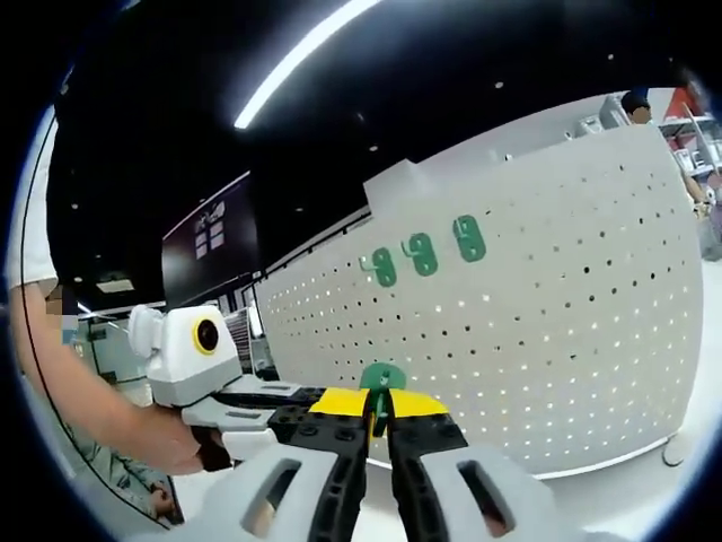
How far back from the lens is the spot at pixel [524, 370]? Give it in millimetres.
Around 188 mm.
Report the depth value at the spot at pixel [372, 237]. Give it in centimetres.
Around 27.8 cm.
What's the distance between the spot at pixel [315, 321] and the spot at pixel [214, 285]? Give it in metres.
Around 0.509 m.
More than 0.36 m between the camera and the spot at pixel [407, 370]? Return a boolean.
False
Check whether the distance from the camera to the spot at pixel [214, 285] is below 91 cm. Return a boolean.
True
